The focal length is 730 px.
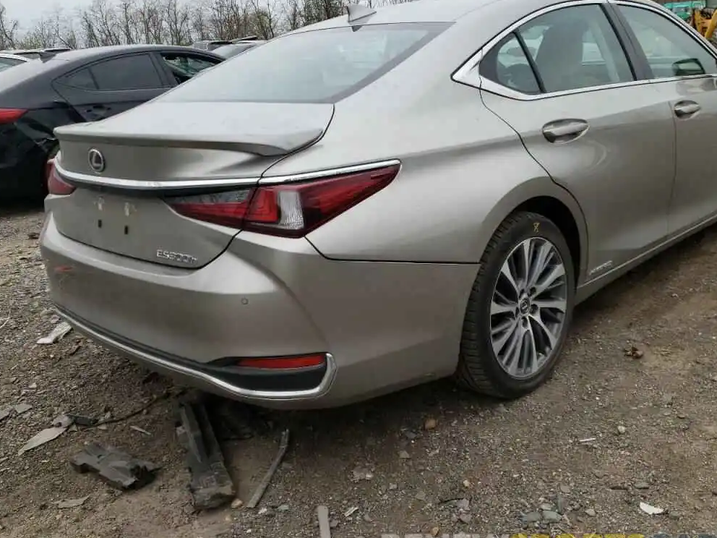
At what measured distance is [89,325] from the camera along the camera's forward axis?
105 inches

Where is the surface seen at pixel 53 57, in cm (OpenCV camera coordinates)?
(-286, -199, 693)

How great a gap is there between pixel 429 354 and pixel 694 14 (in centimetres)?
2205

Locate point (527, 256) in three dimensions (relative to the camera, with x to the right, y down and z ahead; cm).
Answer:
(64, -5, 275)

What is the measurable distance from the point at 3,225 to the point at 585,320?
197 inches

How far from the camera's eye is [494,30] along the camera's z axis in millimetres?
2823

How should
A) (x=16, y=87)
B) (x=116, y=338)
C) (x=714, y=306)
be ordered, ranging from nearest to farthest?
(x=116, y=338) < (x=714, y=306) < (x=16, y=87)

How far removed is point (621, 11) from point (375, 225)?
7.13 ft

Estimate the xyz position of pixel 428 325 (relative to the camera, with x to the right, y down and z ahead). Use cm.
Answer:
(23, 19, 240)

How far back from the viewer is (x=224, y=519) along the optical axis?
238 centimetres

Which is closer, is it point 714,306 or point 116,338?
point 116,338

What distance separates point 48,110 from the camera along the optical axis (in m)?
6.40

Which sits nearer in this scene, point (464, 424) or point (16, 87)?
point (464, 424)

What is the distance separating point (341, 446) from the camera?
2690 millimetres

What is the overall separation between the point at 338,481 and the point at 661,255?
2793 millimetres

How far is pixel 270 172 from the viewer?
2.10 metres

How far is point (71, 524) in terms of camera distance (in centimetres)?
243

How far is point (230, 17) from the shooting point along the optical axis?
3576 centimetres

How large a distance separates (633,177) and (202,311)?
6.78 feet

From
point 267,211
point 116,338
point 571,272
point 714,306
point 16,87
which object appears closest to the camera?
point 267,211

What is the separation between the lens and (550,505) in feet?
7.53

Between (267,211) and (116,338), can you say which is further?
(116,338)

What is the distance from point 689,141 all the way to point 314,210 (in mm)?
2410
